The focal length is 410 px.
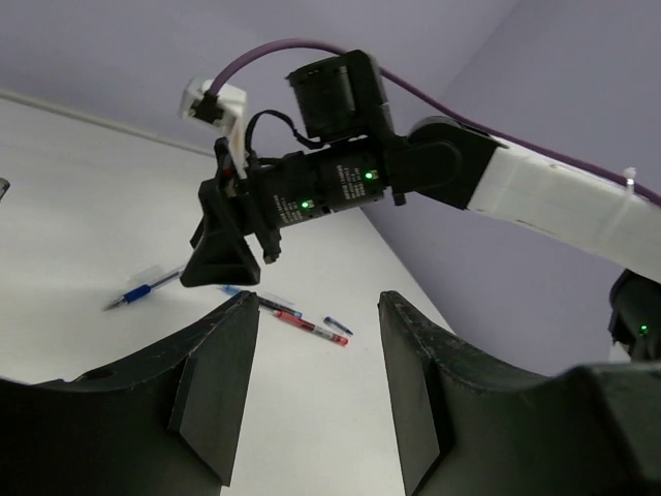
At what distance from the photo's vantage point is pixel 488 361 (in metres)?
0.082

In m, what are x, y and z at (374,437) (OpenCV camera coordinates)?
(0.049, 0.220, 0.481)

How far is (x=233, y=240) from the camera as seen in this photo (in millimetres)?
329

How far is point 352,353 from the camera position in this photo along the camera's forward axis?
0.567m

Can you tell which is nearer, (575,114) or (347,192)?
(347,192)

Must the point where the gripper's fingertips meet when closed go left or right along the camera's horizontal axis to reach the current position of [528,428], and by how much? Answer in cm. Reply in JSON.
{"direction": "right", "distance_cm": 2.7}

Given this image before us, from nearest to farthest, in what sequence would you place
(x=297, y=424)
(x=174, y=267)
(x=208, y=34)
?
(x=297, y=424) → (x=174, y=267) → (x=208, y=34)

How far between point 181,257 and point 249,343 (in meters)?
0.390

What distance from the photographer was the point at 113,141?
1.856 ft

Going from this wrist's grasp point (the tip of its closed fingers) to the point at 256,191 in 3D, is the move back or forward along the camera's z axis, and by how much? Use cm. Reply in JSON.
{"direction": "forward", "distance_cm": 18.3}

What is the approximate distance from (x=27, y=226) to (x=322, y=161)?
29.9 cm

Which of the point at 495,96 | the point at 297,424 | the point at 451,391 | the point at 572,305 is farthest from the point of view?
the point at 495,96

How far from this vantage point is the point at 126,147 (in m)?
0.575

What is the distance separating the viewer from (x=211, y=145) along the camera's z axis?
72.6 centimetres

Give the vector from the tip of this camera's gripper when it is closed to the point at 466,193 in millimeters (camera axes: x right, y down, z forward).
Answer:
(110, -63, 165)

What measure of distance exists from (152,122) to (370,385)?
52.6 centimetres

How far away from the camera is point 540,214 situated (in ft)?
1.019

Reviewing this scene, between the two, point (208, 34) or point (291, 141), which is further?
point (291, 141)

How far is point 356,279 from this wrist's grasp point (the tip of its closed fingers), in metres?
0.583

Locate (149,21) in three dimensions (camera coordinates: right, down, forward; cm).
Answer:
(-24.7, -31.1, 53.5)

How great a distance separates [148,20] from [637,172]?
0.807 meters

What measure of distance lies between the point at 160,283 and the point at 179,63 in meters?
0.354

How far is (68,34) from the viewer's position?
502 mm

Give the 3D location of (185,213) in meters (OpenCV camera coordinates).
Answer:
(-0.204, -0.056, 0.554)

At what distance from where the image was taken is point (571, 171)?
0.296m

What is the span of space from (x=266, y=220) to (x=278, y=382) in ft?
0.662

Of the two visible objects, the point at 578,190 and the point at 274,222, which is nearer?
the point at 578,190
